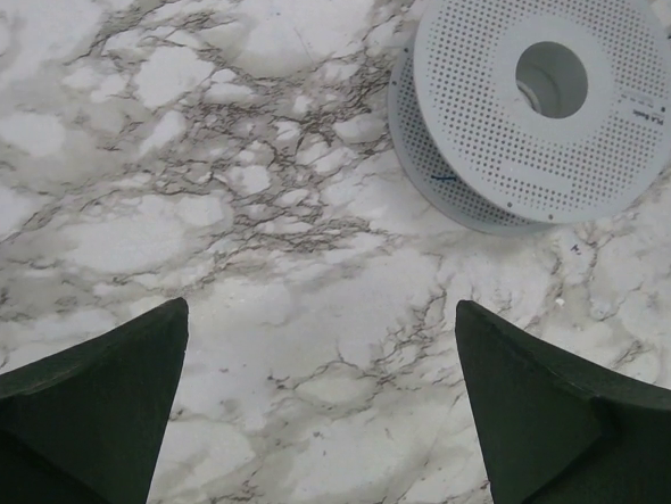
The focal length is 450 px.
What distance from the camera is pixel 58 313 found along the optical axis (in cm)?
30.6

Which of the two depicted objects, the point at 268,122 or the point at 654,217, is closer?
the point at 268,122

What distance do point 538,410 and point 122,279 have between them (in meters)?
0.296

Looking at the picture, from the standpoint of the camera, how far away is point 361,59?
1.156 feet

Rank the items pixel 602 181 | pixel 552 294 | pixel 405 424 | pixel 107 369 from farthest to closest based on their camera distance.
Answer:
1. pixel 552 294
2. pixel 405 424
3. pixel 602 181
4. pixel 107 369

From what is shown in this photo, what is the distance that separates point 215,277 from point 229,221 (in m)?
0.042

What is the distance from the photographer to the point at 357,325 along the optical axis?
0.335 m

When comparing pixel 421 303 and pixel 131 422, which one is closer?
pixel 131 422

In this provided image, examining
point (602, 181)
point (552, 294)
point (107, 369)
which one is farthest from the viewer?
point (552, 294)

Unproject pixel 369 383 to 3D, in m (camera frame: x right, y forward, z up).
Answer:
(0.025, 0.332, -0.099)

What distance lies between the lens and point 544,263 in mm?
361

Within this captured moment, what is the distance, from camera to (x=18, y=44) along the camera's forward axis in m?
0.317

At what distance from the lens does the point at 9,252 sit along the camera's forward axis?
0.999 feet

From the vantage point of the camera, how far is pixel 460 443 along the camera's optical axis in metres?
0.339

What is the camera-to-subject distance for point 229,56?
33.8cm

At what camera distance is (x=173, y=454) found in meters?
0.309

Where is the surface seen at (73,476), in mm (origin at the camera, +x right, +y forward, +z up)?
(-50, 85, -43)

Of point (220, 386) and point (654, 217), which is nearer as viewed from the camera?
point (220, 386)

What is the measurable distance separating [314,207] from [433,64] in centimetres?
12.9

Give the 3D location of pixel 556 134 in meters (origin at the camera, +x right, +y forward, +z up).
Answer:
(0.149, 0.296, 0.079)

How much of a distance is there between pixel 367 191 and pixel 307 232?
0.186ft

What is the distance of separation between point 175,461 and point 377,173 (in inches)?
10.01

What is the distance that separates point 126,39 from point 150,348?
29.6 centimetres
